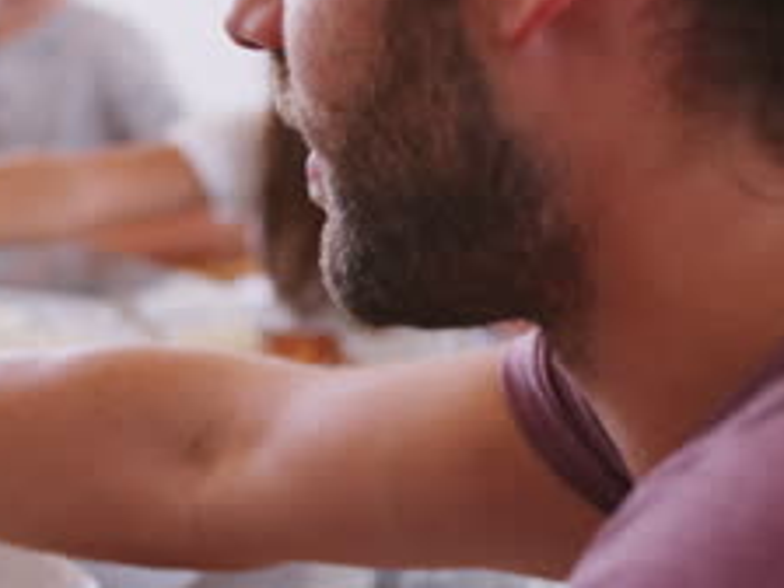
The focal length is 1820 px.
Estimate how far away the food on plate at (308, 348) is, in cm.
152.6
